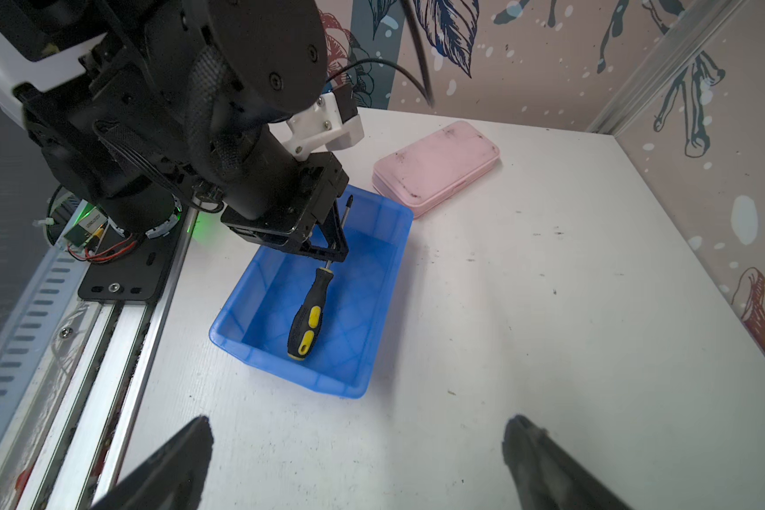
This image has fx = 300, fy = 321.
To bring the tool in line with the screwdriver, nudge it left.
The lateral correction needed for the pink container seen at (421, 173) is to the right.
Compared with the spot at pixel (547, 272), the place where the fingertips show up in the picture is lower.
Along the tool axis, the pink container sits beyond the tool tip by 35.2 cm.
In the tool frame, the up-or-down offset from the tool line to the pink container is 0.8 cm up.
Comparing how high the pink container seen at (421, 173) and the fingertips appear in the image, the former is higher.
